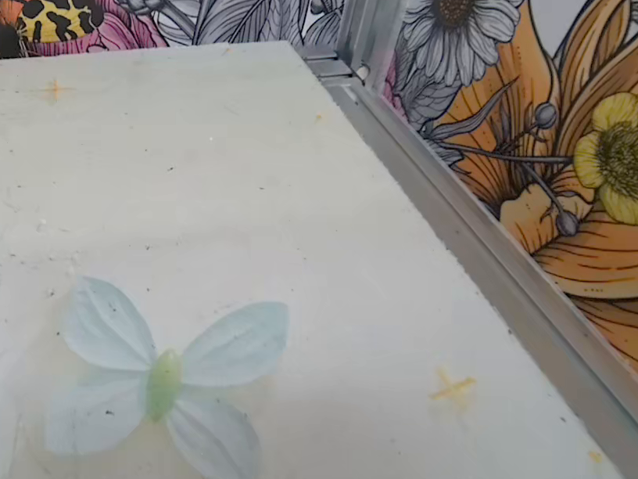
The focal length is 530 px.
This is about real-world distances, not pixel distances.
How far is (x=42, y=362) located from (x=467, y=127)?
0.339 metres

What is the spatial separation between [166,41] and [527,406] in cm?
35.7

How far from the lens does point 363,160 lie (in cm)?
35.0

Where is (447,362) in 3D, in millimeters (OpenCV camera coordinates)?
(53, 51, 257)

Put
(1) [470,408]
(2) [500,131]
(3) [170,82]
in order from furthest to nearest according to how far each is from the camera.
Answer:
(2) [500,131]
(3) [170,82]
(1) [470,408]

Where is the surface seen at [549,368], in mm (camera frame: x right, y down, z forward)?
(99, 54, 274)

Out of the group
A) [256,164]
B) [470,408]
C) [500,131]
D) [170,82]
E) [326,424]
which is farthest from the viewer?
[500,131]

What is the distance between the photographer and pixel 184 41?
1.434ft

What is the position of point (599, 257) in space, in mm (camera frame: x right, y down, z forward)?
(154, 9, 354)

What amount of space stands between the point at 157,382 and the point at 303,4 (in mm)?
359

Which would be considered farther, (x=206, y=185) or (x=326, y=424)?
(x=206, y=185)

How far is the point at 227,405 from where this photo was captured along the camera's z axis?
214 millimetres

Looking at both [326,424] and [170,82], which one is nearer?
[326,424]

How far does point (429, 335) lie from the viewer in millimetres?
264

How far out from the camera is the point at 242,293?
254mm

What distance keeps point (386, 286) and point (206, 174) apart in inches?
4.65

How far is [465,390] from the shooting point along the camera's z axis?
9.79 inches

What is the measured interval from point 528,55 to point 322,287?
21.3 centimetres

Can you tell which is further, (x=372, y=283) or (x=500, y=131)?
(x=500, y=131)

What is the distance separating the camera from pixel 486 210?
1.361 ft

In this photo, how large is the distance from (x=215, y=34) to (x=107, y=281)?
0.916ft

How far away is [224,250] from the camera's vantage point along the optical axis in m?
0.269

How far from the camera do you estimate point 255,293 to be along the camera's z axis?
0.255 metres
